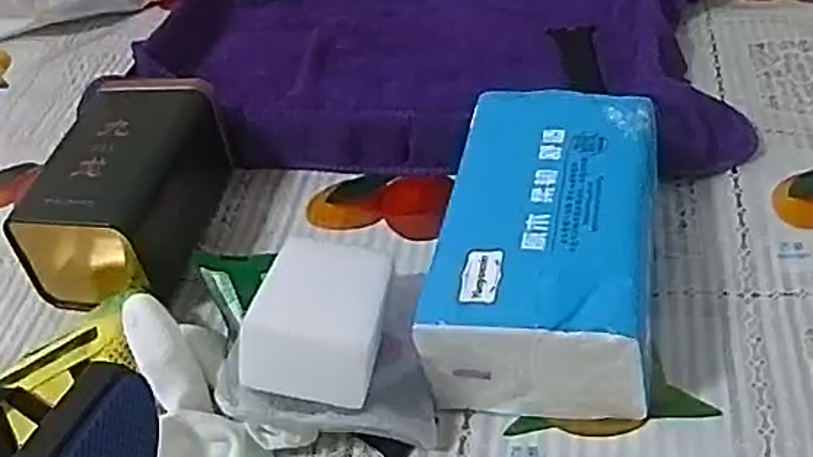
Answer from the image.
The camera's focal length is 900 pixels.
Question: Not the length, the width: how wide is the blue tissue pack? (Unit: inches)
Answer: 3.4 in

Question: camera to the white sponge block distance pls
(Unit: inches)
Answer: 12.9 in

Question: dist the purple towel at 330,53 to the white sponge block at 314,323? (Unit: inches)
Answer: 11.7 in

